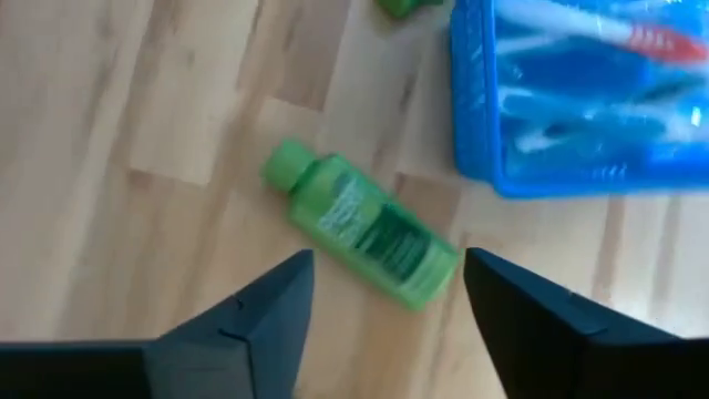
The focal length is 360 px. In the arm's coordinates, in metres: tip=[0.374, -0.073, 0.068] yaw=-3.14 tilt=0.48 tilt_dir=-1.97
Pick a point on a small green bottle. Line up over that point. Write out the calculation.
Small green bottle: at (362, 235)
Where the gripper would land: (361, 249)
Error right in the image ≈ 0.000 m
Error up in the image ≈ 0.006 m
Image right, in the arm's axes = (cos(yaw), sin(yaw)) = (cos(-3.14), sin(-3.14)) = (-1.000, -0.002)
Image up, in the arm's axes = (-sin(yaw), cos(yaw)) = (0.002, -1.000)
Move = error right × image right + error up × image up = 0.000 × (-1.000, -0.002) + 0.006 × (0.002, -1.000) = (0.000, -0.006) m
New position = tip + move = (0.374, -0.073) + (0.000, -0.006) = (0.374, -0.079) m
Length of the move = √(0.000² + (-0.006)²) = 0.006 m
Lined up to begin with (within 0.02 m)? 0.006 < 0.02, so yes
